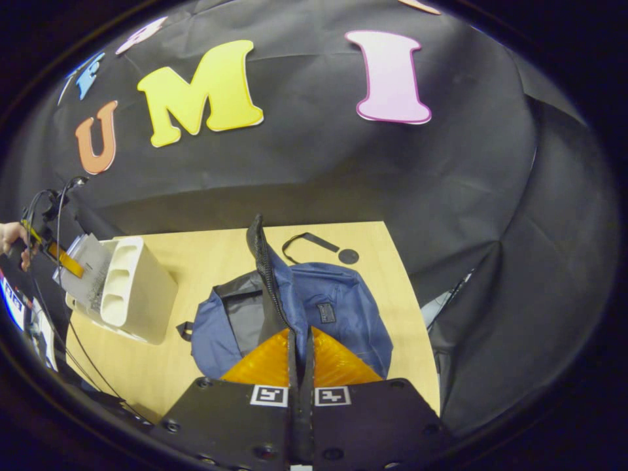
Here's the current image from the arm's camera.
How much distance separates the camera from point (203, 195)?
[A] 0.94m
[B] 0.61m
[B]
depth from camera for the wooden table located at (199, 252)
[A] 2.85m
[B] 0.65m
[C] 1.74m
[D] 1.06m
[B]
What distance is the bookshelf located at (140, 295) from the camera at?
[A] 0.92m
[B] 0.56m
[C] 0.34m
[C]
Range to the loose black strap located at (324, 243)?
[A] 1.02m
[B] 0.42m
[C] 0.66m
[C]
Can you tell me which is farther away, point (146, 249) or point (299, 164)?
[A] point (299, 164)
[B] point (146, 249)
[A]
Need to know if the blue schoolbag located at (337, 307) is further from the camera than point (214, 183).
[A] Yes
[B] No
[B]
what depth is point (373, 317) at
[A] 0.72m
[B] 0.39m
[B]
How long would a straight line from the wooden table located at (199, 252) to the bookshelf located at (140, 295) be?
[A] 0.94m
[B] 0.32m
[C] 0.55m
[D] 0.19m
[B]
